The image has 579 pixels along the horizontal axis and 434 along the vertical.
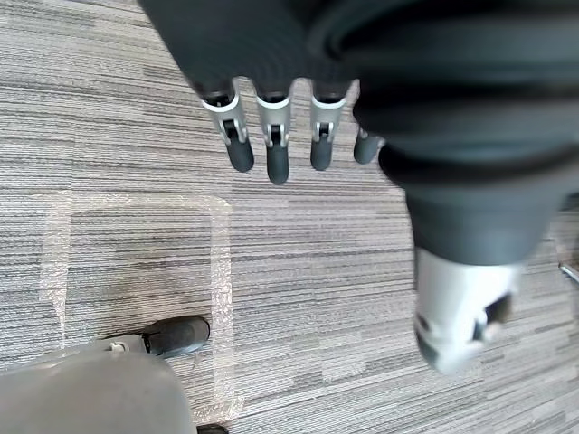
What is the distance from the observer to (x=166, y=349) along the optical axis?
0.472 metres

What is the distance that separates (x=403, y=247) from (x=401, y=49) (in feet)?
2.455

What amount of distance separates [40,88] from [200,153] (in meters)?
0.313

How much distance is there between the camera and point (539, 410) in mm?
826

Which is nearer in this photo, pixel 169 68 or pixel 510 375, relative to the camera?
pixel 169 68

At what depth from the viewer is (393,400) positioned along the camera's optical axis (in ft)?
2.164

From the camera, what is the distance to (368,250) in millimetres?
712

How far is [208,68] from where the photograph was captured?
0.070 m

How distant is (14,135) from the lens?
0.496 metres

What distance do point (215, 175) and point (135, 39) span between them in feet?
1.139

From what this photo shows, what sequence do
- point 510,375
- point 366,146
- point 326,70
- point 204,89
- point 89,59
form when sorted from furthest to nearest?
point 510,375, point 89,59, point 366,146, point 204,89, point 326,70

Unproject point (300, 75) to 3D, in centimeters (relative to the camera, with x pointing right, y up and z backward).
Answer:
(0.1, 3.8, -7.0)

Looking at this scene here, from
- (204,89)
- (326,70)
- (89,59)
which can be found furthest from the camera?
(89,59)

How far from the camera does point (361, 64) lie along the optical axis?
0.062 m

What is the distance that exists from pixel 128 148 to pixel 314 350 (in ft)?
1.916

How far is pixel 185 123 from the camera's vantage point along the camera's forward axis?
60.8 cm

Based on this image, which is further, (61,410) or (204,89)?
(61,410)

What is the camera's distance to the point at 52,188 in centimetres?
50.5

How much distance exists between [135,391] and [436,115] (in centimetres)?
26.0

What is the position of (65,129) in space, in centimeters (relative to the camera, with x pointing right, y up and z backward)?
(-45.0, 18.5, -52.7)

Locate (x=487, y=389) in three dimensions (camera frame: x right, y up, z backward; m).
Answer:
(0.528, -0.459, -0.766)
